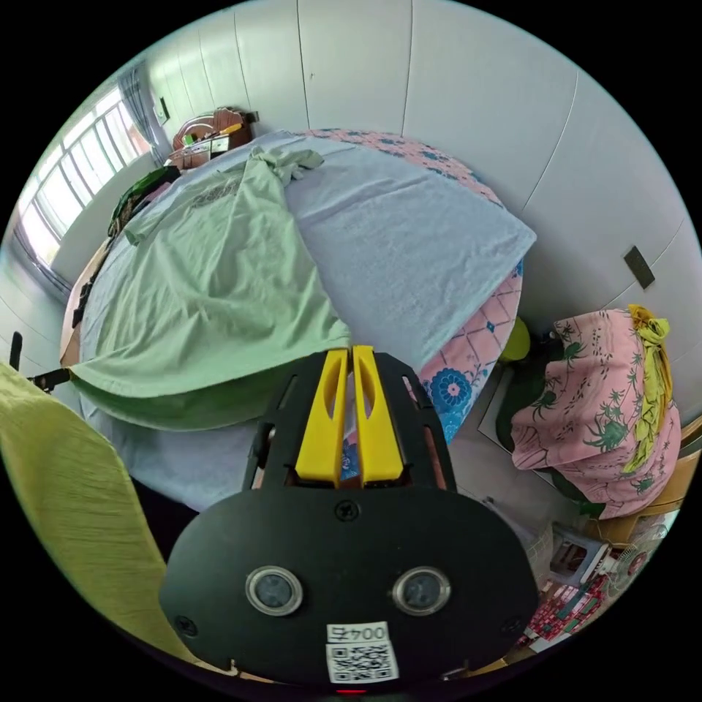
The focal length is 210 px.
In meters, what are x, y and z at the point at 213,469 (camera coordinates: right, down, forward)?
(-0.175, 0.146, 0.206)

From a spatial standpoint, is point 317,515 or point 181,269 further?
point 181,269

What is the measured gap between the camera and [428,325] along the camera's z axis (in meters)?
0.27

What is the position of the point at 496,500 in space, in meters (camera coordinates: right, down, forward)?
(1.061, 1.031, 1.010)

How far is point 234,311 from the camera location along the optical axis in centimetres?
26.4

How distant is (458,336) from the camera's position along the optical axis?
266mm

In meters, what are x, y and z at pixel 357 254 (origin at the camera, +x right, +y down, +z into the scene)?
(0.015, -0.164, 0.311)

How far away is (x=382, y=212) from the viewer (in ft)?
1.14

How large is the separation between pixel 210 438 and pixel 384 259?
1.204ft

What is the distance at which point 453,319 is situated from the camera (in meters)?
0.27

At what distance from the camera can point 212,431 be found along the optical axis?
224 millimetres

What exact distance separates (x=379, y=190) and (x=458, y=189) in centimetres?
22.5

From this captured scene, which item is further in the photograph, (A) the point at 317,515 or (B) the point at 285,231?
(B) the point at 285,231

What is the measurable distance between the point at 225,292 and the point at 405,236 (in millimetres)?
321

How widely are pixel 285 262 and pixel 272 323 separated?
4.24 inches

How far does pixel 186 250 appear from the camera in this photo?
1.091 ft

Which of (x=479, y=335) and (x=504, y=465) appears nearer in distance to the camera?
(x=479, y=335)

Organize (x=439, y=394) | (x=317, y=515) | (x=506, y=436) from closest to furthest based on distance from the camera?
(x=317, y=515) < (x=439, y=394) < (x=506, y=436)

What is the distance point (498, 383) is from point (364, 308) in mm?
1466

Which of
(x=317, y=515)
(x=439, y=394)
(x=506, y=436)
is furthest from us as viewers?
(x=506, y=436)

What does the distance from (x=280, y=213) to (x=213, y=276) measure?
17.6 centimetres

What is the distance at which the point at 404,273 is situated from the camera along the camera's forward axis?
0.973ft

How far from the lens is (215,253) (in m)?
0.32
